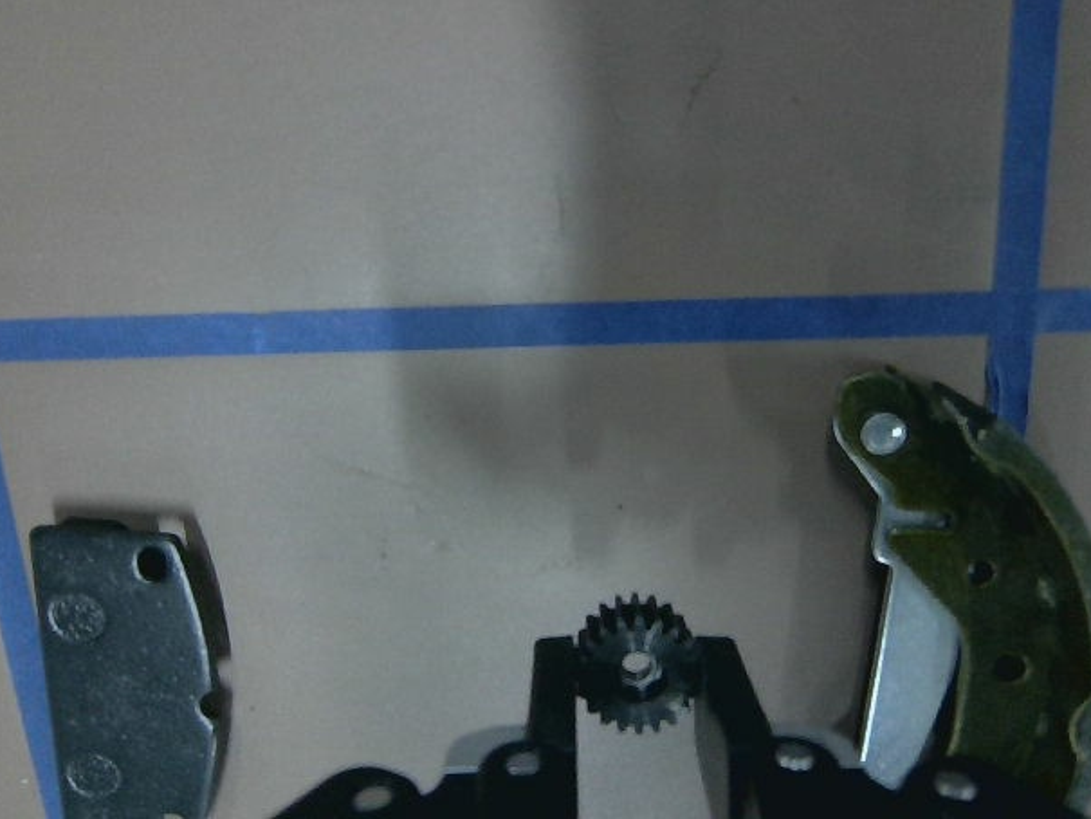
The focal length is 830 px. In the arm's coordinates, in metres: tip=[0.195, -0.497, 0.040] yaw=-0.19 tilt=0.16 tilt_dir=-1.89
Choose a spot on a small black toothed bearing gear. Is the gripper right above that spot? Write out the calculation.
Small black toothed bearing gear: at (639, 646)
Going straight down, the gripper lands at: (633, 688)
Error right in the picture ≈ 0.001 m
Error up in the picture ≈ 0.009 m
Picture right, in the arm's axes = (cos(yaw), sin(yaw)) = (cos(-0.19), sin(-0.19)) = (0.982, -0.189)
Picture up, in the arm's axes = (-sin(yaw), cos(yaw)) = (0.189, 0.982)
Move = error right × picture right + error up × picture up = 0.001 × (0.982, -0.189) + 0.009 × (0.189, 0.982) = (0.003, 0.009) m
Target = tip + move = (0.195, -0.497) + (0.003, 0.009) = (0.198, -0.488) m
Distance to move = √(0.003² + 0.009²) = 0.009 m
Lined up (within 0.02 m)? 0.009 < 0.02, so yes
